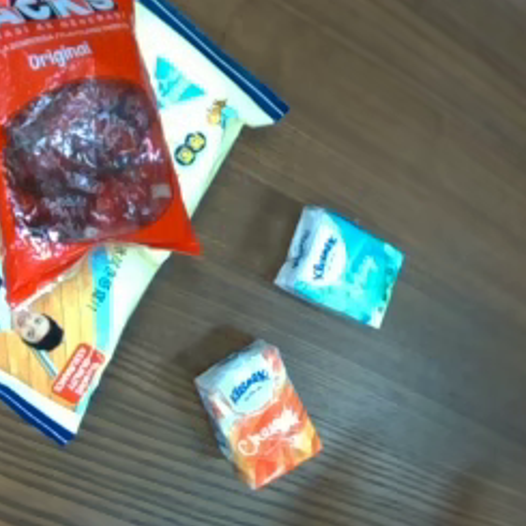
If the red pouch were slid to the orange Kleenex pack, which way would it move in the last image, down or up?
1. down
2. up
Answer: 1
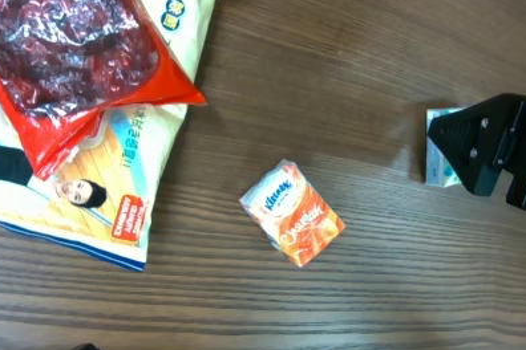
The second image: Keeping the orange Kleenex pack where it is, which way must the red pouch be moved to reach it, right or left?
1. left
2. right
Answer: 2
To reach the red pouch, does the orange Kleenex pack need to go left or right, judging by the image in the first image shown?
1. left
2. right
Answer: 1
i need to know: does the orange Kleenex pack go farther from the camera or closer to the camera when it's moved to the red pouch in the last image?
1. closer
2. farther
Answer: 1
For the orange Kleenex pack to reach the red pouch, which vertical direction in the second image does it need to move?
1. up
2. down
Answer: 1
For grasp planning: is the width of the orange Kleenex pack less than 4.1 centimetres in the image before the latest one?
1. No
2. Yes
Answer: 1
